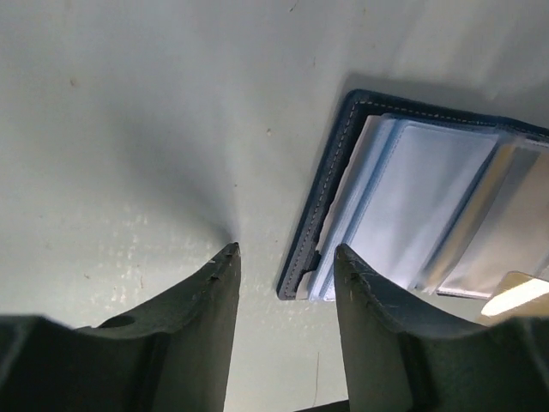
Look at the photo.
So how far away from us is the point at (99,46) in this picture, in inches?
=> The depth is 3.8 inches.
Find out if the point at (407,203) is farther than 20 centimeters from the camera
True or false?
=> False.
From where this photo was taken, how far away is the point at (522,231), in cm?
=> Around 17.6 centimeters.
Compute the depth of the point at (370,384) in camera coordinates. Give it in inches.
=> Around 3.3 inches.
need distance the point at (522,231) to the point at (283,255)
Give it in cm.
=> About 12.0 centimeters.
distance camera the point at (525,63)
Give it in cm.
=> 14.3 centimeters from the camera.
